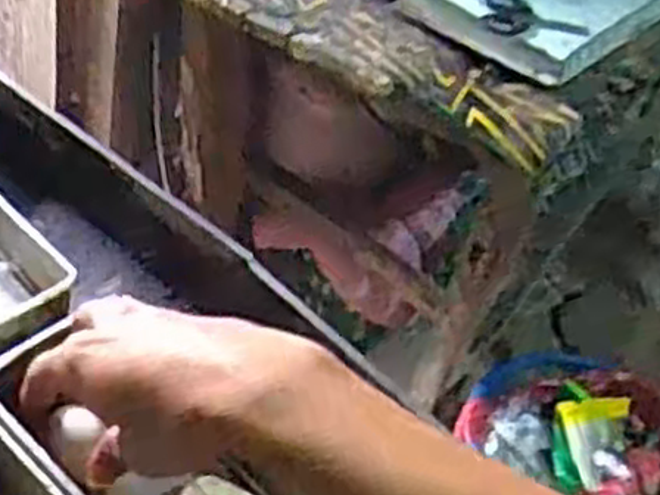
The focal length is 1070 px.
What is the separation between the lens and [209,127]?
1.673 metres

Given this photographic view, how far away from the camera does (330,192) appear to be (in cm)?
173.8

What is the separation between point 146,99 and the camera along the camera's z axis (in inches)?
66.58

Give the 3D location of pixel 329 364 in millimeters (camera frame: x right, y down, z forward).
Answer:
(-2, 45, 419)

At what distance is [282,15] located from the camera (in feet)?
4.499

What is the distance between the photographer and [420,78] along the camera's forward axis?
129.3cm

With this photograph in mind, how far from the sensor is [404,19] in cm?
134.9

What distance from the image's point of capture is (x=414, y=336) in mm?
1816

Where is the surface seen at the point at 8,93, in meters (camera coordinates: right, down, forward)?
(-0.200, -0.097, 0.647)

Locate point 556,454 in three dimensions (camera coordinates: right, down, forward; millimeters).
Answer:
(298, 287, 1545)

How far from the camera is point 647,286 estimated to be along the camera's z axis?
217.7 centimetres

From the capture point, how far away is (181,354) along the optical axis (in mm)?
425
